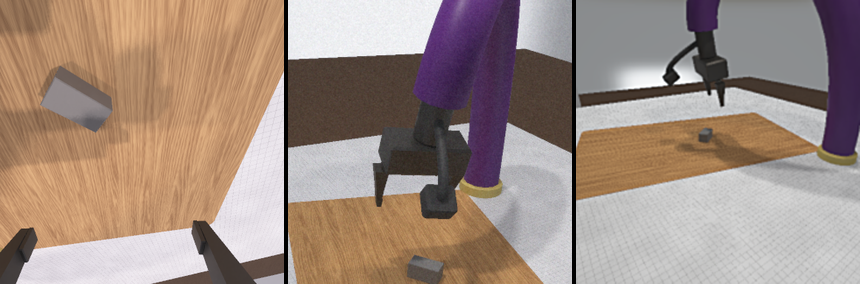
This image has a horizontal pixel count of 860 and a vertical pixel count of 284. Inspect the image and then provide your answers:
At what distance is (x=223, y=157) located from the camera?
25.3 centimetres

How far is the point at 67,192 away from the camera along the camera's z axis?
0.811 feet

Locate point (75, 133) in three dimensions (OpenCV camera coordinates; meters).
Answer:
(-0.067, -0.008, 0.193)

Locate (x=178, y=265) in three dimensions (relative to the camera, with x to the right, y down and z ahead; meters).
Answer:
(0.087, 0.298, 0.481)

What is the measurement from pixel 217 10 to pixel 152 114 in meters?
0.10

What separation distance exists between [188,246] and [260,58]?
37.5cm

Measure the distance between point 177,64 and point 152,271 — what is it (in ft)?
1.61

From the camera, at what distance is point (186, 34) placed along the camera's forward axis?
155 millimetres

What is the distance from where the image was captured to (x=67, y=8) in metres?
0.13

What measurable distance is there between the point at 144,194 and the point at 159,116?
0.13 metres

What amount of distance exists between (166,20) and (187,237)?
36.9 centimetres

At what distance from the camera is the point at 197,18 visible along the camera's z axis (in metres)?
0.15

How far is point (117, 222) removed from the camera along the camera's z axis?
312 millimetres

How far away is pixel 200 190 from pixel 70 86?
0.23m

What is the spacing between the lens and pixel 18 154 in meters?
0.20

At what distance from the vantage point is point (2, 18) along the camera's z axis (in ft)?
0.41

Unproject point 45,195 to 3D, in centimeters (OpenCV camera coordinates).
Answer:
(-12.3, 6.9, 24.4)

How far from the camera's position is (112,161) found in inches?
8.91
